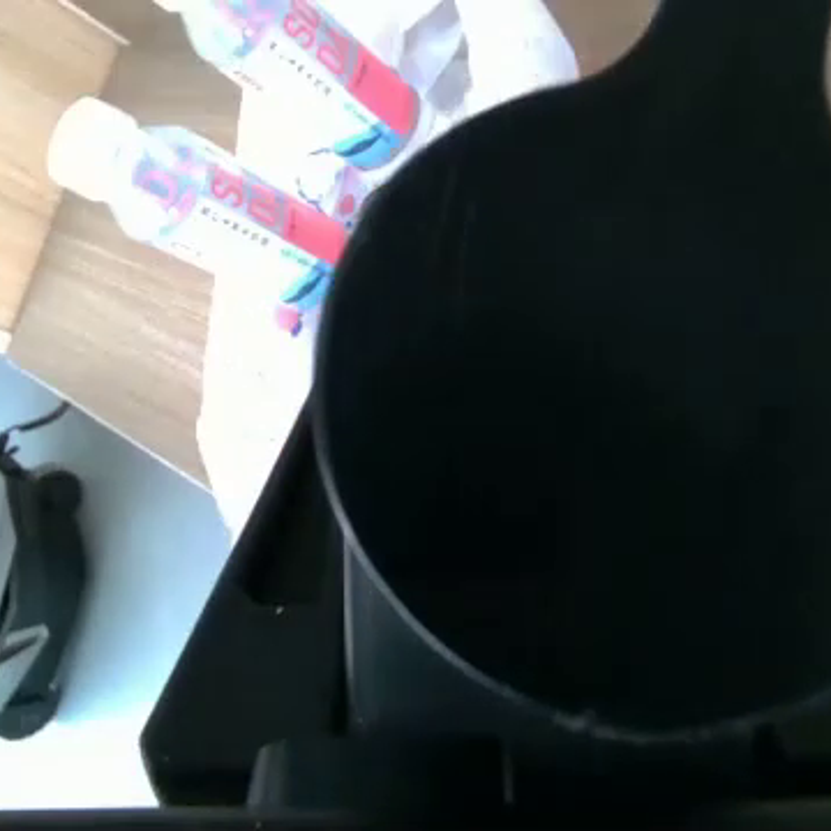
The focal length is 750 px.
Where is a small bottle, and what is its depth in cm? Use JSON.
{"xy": [192, 206], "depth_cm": 33.9}
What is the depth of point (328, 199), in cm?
48.6
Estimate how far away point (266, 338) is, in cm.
44.9
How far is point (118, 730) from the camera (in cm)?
150.8
